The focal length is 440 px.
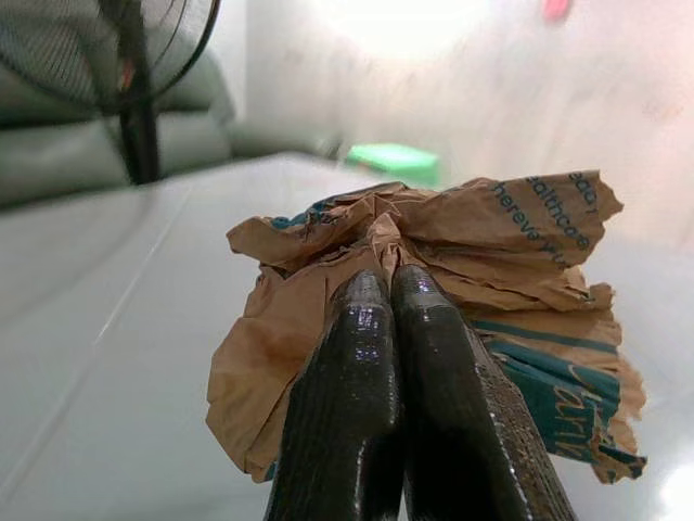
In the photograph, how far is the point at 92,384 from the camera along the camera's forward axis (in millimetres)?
203

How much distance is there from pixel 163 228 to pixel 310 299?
11.81 inches

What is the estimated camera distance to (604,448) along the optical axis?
3.65 inches

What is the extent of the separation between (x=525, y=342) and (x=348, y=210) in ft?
0.203

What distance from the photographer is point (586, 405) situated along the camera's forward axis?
9.7cm

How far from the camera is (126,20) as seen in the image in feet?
1.978

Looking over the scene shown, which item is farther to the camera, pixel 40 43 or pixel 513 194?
pixel 40 43

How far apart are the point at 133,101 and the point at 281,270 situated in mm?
629

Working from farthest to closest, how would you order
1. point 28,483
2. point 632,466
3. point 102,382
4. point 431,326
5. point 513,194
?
point 102,382 > point 28,483 > point 513,194 > point 632,466 > point 431,326

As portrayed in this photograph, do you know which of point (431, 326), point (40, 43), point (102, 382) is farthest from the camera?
point (40, 43)

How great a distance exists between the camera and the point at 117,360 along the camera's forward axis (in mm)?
220

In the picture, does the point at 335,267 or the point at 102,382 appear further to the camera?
the point at 102,382

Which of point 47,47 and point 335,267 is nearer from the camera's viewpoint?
point 335,267

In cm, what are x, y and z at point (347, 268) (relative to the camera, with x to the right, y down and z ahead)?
(0.0, 0.3, 12.0)

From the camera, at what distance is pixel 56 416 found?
18.5 cm

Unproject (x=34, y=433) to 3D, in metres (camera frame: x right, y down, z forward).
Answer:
(-0.125, 0.071, 0.176)

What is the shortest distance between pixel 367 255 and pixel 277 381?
0.039 meters

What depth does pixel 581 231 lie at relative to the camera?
4.57 inches

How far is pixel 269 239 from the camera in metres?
0.134

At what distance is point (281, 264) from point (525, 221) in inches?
2.83

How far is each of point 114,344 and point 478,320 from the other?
7.64 inches

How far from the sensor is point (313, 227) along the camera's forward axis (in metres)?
0.131

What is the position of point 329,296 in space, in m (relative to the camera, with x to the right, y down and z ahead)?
(-0.005, 0.011, 0.118)
